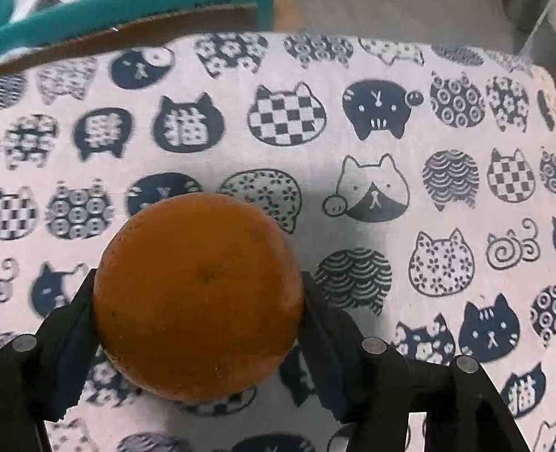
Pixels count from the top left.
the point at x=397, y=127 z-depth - 17.7 centimeters.
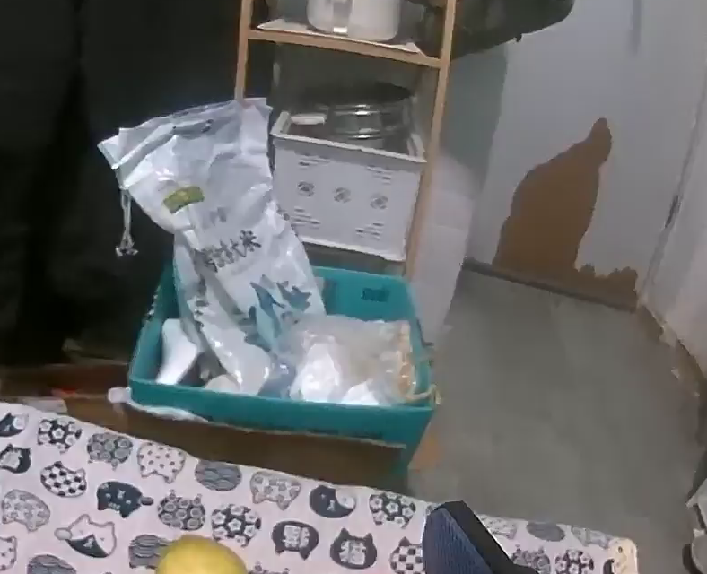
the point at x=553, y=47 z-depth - 142.6 centimeters.
